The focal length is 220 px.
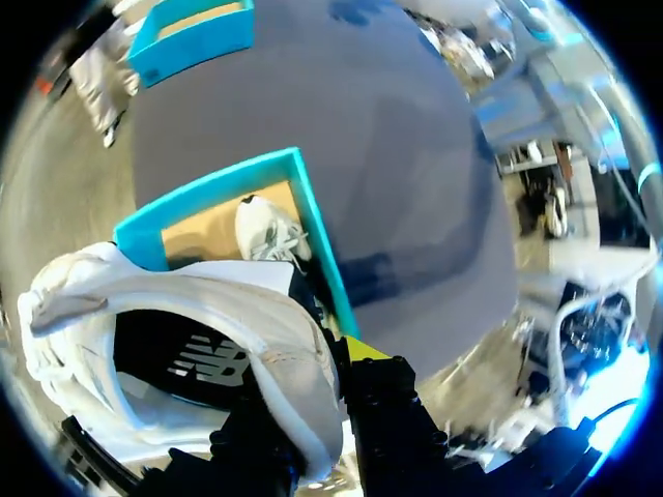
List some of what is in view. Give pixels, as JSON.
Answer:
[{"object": "white shoe", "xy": [186, 322]}]

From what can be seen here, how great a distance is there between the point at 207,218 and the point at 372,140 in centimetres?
37.3

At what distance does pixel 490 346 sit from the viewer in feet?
5.365

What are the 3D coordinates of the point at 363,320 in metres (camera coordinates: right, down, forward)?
(0.070, 0.141, 0.444)

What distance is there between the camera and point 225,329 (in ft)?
0.236

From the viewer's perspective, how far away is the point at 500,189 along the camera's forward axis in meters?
0.531

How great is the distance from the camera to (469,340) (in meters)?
0.533

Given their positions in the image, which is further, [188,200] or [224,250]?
[224,250]

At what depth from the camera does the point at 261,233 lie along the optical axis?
1.040 ft

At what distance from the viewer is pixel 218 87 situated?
0.339 metres

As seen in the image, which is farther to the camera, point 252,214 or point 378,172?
point 378,172

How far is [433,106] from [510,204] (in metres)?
1.846

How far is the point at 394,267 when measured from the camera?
452 mm

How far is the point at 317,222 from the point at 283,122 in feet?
0.874

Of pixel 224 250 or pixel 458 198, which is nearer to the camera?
pixel 224 250

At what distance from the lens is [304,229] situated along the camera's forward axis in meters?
0.381

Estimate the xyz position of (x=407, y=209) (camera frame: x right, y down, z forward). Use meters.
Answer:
(0.170, -0.096, 0.452)

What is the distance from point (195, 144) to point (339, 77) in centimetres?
36.2
